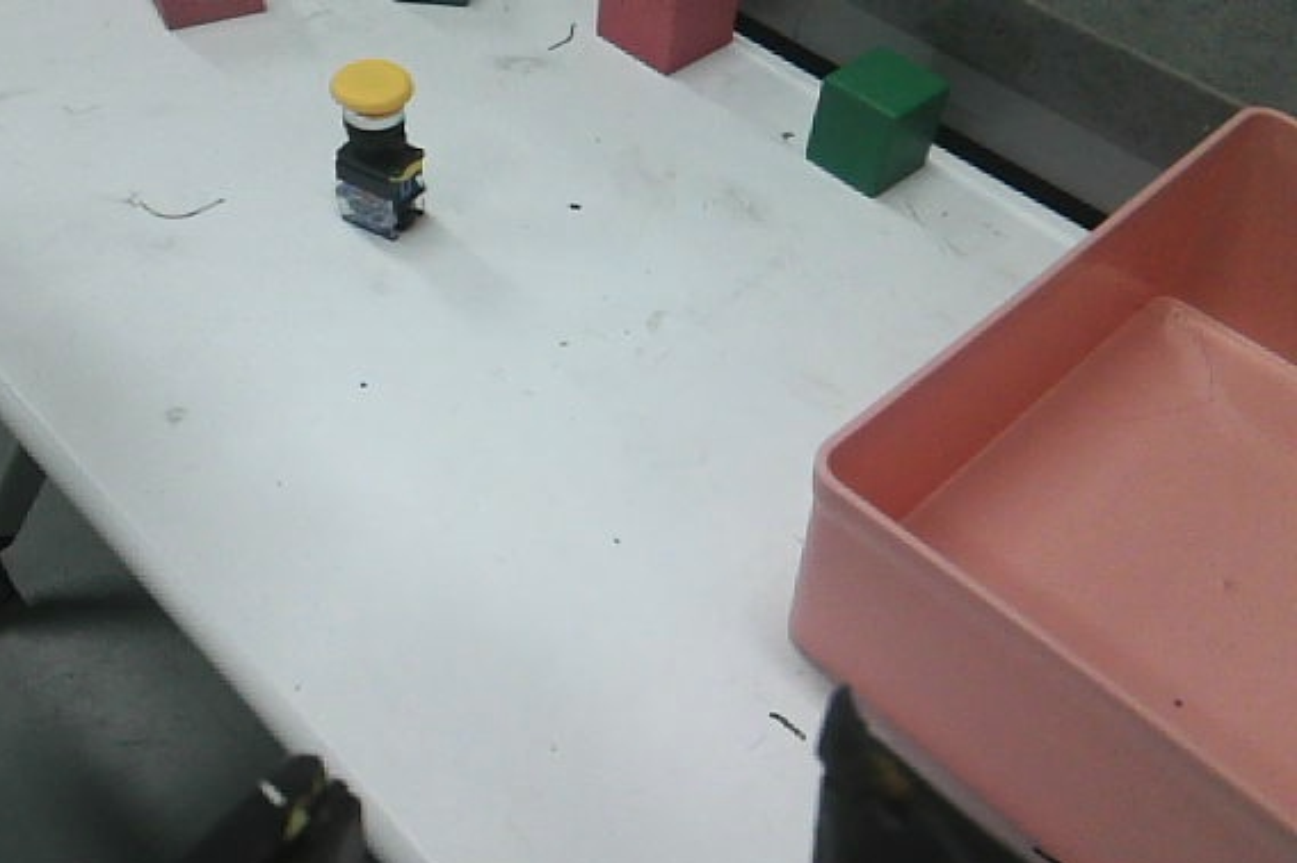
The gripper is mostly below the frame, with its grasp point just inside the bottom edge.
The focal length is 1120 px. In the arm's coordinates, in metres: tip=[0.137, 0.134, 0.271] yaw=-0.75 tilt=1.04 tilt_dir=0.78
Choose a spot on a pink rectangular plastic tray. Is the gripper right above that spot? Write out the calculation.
Pink rectangular plastic tray: pixel (1051, 565)
Spot straight below the gripper: below the image
Error right in the image ≈ 0.208 m
Error up in the image ≈ 0.223 m
Image right, in the arm's axes = (cos(yaw), sin(yaw)) = (cos(-0.75), sin(-0.75)) = (0.732, -0.682)
Image up, in the arm's axes = (-sin(yaw), cos(yaw)) = (0.682, 0.732)
Move = error right × image right + error up × image up = 0.208 × (0.732, -0.682) + 0.223 × (0.682, 0.732) = (0.304, 0.021) m
Goal = tip + move = (0.137, 0.134) + (0.304, 0.021) = (0.441, 0.155) m
Distance to move = √(0.304² + 0.021²) = 0.305 m
Lined up (within 0.02 m)? 0.305 ≥ 0.02, so no
